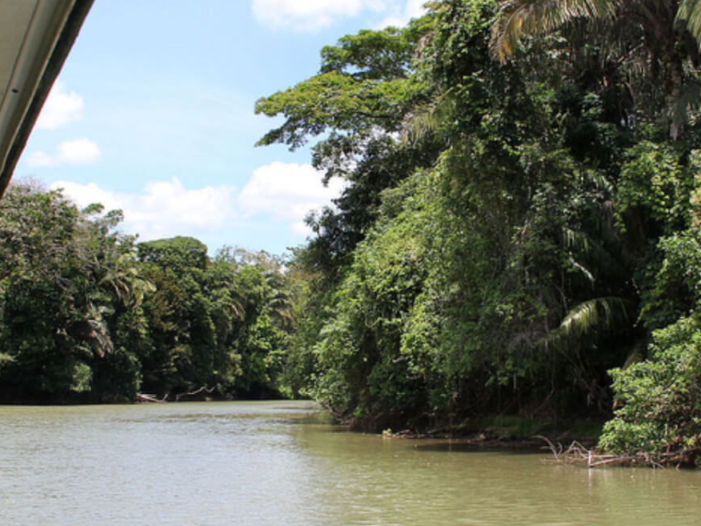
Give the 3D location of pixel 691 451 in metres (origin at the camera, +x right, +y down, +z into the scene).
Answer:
(5.30, 2.93, 16.25)

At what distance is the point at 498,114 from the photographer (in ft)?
57.6

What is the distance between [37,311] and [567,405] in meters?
32.9

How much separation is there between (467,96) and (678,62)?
155 inches

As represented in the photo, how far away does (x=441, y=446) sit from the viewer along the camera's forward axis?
22264 mm

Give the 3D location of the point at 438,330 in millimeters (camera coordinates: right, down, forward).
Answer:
(1750, 1343, 20960)

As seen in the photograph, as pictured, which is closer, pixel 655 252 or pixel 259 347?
pixel 655 252

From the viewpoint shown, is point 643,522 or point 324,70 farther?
point 324,70

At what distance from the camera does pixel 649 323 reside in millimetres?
17294

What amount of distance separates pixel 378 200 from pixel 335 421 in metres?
7.73

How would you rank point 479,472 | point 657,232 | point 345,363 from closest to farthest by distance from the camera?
point 479,472, point 657,232, point 345,363

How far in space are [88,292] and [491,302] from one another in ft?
117

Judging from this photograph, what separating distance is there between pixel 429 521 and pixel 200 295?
170 feet

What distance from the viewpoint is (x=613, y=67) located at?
2082 centimetres

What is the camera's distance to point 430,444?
22796 mm

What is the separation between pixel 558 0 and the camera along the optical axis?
1701 cm

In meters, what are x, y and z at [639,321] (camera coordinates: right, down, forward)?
(5.04, 1.02, 18.26)

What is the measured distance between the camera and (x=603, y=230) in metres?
19.0

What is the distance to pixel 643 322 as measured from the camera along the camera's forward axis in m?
18.5

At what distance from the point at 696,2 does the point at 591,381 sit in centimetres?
737

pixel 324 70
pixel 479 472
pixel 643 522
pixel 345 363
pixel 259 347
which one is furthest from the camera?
pixel 259 347

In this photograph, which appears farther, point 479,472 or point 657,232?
point 657,232

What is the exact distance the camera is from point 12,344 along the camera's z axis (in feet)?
159
